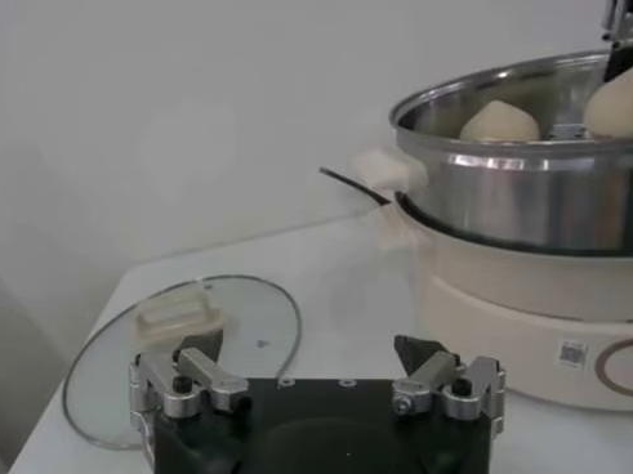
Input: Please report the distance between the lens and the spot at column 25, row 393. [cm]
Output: 80.0 cm
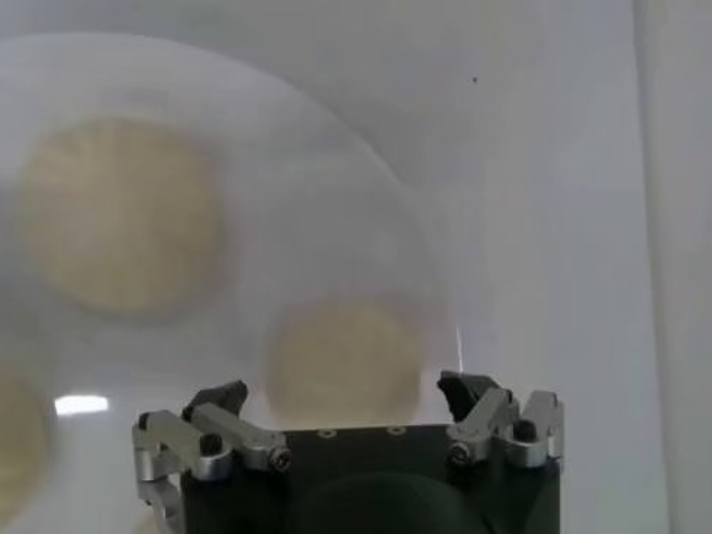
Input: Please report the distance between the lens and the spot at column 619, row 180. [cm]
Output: 36.7 cm
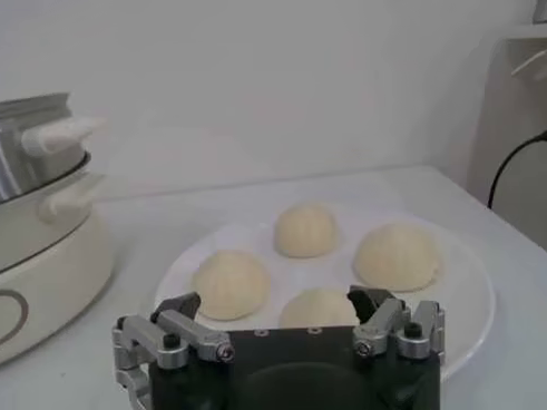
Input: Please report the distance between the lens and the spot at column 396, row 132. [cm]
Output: 66.6 cm
